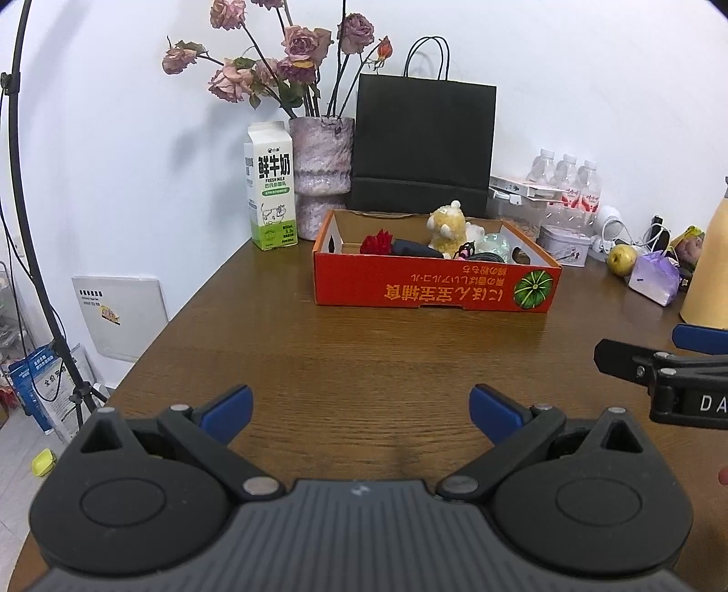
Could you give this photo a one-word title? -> Tabletop
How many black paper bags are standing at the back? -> Just one
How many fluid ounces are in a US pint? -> There are 16 US fluid ounces in a US pint.
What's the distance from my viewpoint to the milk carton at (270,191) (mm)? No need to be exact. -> 558 mm
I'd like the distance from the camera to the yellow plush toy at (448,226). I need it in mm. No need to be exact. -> 494 mm
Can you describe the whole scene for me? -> A dark brown wooden table stands against a white wall, with its near part left clear. Toward the back are an open red box of assorted items, a milk carton, a tall vase of dusty pink flowers, a black paper bag and some clear bottles. Black gripper parts with blue pads show along the bottom and right edges.
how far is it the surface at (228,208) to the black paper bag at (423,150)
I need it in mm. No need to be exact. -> 466 mm
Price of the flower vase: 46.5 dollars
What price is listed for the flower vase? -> 46.5 dollars
